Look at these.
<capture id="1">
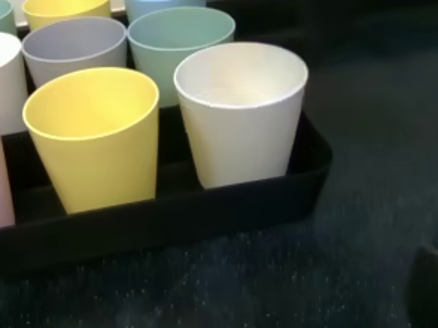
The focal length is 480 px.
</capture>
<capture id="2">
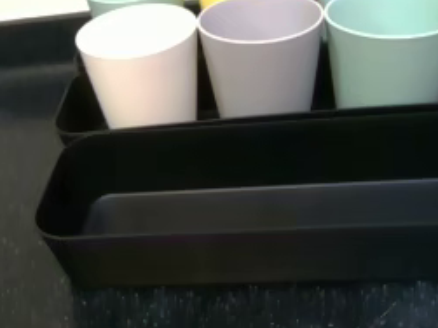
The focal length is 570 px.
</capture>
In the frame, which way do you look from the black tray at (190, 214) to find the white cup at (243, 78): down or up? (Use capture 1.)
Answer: up
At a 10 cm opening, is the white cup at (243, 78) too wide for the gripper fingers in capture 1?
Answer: no
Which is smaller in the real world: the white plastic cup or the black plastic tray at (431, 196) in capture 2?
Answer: white plastic cup
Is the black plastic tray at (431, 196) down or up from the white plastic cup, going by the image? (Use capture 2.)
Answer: down
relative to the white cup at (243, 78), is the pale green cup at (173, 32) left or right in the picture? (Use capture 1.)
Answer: left
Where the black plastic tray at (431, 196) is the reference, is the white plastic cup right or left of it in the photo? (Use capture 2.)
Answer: left
